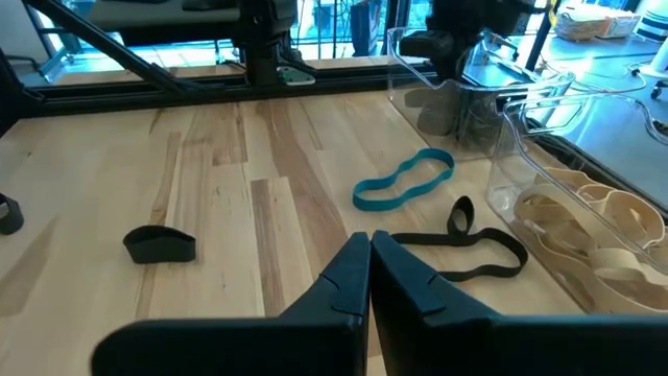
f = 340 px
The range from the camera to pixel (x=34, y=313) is 0.26 m.
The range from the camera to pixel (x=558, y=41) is 3.82 m.
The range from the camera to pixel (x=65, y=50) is 2.74 m.
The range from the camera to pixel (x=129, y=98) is 0.52 m.
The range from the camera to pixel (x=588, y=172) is 0.41 m.
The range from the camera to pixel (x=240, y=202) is 0.37 m.
